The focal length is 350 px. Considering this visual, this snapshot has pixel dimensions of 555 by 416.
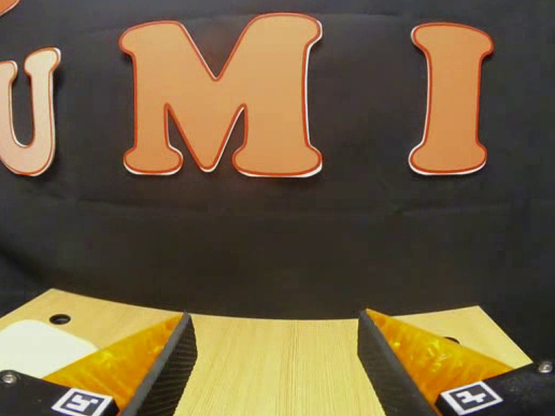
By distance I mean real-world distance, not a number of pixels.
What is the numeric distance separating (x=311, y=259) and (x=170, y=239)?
26.8cm

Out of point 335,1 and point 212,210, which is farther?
point 212,210

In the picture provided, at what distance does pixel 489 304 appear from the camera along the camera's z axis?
648mm

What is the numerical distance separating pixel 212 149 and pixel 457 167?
42.8cm

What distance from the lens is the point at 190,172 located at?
0.581m

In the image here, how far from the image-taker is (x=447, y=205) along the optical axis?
572 mm

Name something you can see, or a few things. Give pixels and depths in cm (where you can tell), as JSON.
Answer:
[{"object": "suitcase", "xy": [12, 355]}, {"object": "black cloth wall", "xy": [265, 242], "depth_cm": 62.4}]

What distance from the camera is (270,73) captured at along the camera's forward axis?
1.669 ft

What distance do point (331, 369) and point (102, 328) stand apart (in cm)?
48.1

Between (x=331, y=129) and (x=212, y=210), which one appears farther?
(x=212, y=210)

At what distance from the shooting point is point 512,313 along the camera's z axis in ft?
2.137

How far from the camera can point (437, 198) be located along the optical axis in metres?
0.568

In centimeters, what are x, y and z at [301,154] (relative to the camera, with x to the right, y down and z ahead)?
(4.0, -9.9, 55.4)

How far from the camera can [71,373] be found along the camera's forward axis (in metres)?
0.091

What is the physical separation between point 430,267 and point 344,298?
0.599 ft

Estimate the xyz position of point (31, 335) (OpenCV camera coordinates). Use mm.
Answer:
(-530, 345, 571)

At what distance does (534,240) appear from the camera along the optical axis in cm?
58.3

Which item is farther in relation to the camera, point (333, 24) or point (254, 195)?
point (254, 195)
